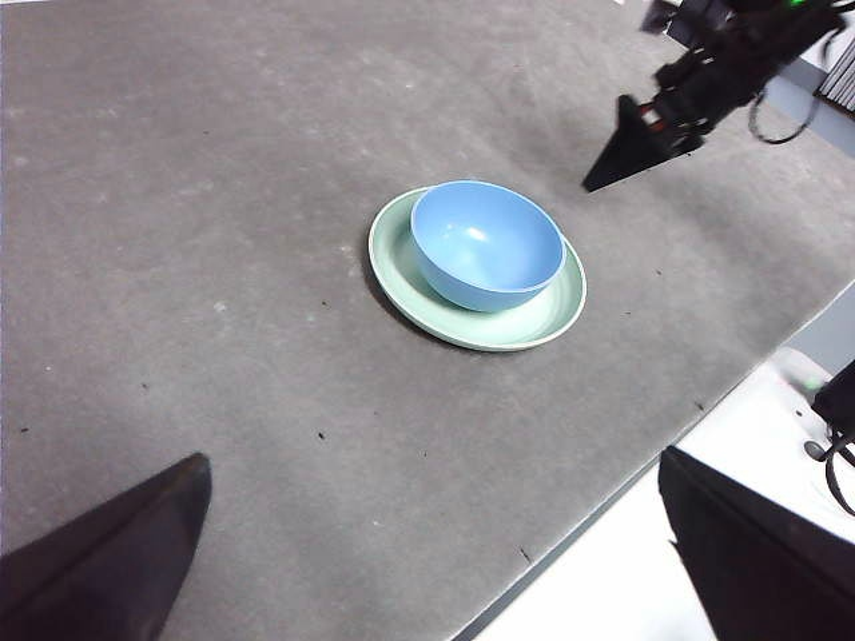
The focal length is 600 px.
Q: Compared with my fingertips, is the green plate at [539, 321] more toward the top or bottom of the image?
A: top
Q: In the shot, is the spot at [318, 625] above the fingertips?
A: no
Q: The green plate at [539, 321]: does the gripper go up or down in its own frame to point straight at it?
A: down
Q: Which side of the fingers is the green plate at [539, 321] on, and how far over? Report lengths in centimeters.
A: right by 8.8 cm
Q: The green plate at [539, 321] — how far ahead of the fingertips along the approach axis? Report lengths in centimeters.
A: 39.6 cm
